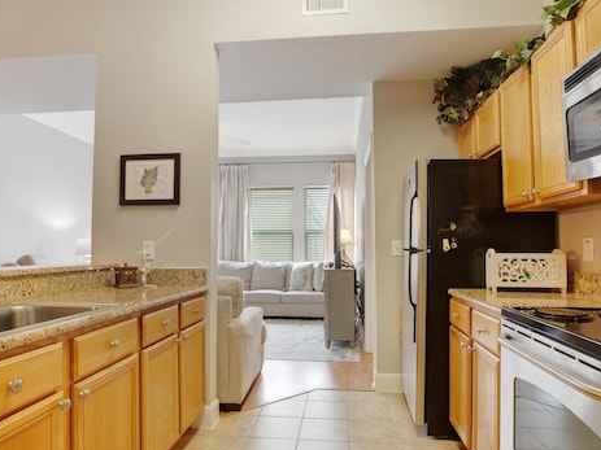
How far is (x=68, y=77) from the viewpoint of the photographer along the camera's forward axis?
119 inches

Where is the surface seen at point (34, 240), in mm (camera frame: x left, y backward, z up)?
(3540, -5124, -208)

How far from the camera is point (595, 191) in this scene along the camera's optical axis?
171 cm

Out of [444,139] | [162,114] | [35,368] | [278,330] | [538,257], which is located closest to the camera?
[35,368]

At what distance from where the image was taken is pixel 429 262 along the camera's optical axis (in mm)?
2397

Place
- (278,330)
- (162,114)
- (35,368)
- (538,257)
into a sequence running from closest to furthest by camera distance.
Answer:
(35,368) < (538,257) < (162,114) < (278,330)

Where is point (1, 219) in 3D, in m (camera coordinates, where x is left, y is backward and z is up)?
(3.59, -4.61, 0.06)

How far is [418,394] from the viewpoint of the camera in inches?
96.3

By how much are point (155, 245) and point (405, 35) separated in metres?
2.05

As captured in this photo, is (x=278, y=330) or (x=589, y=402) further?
(x=278, y=330)

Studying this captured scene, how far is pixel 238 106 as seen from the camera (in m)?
4.83

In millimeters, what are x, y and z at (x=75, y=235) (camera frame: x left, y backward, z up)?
(3491, -6034, -163)

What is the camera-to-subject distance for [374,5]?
2.56 m

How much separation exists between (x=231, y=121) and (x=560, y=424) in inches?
191

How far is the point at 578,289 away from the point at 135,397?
2.22 meters

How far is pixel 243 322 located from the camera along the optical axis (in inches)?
112

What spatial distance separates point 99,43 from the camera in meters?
2.67

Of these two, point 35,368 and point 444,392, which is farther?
point 444,392

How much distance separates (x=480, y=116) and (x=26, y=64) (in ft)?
10.3

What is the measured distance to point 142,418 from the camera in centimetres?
163

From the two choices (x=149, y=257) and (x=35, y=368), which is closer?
(x=35, y=368)

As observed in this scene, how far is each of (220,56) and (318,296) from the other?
4.16 m

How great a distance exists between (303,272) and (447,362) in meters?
4.25
